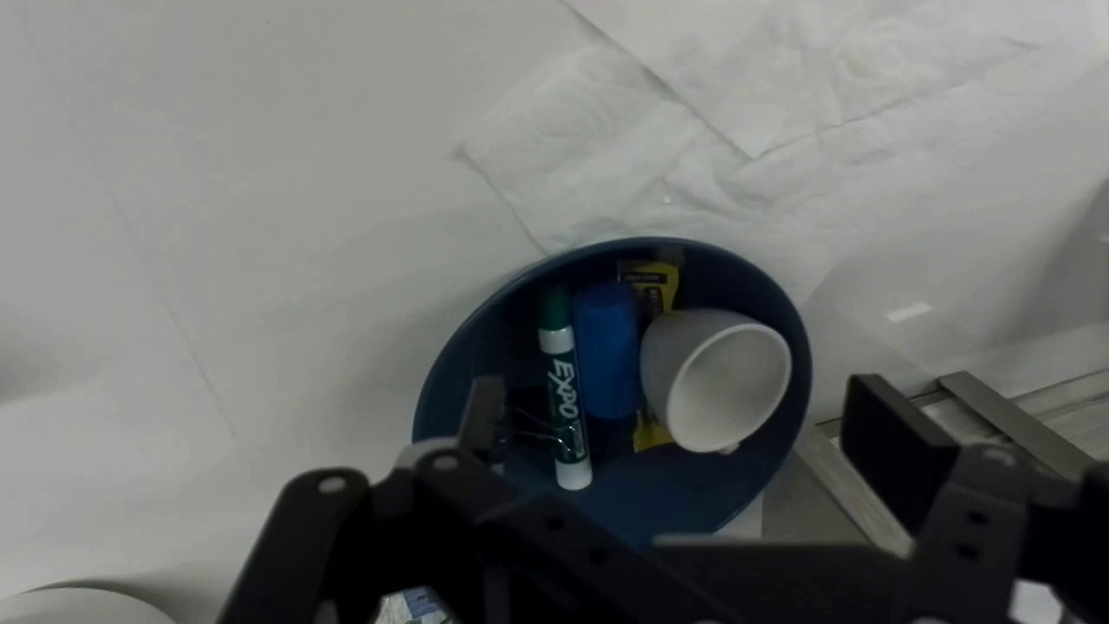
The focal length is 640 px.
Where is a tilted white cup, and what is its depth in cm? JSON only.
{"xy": [724, 381], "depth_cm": 28.8}
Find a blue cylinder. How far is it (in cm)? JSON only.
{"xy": [606, 355], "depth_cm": 30.0}
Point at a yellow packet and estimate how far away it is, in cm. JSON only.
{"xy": [651, 278], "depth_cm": 29.8}
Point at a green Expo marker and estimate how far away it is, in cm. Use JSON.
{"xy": [566, 390], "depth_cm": 30.6}
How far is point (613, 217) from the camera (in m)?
0.292
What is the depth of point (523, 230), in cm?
28.6
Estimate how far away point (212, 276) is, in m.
0.263
